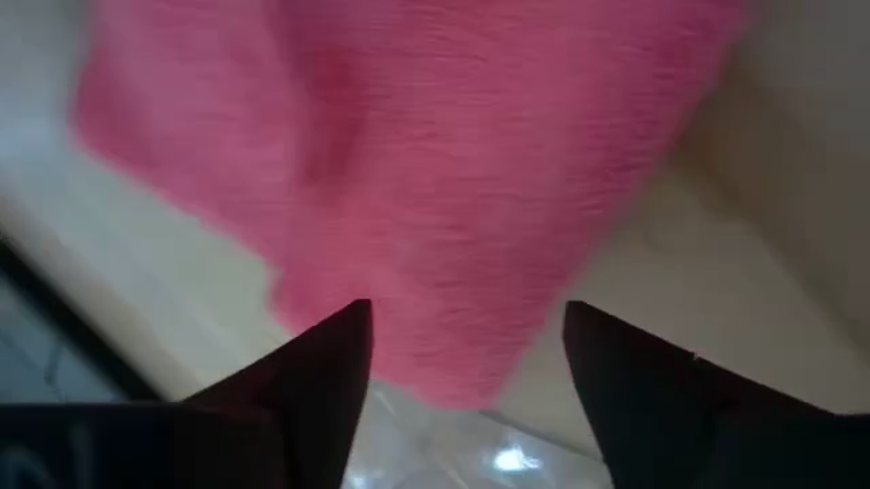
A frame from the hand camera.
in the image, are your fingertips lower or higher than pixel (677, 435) higher
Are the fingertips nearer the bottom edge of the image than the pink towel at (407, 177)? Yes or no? yes
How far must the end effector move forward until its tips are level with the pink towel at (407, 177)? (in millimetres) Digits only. 45
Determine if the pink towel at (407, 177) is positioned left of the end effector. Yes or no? yes
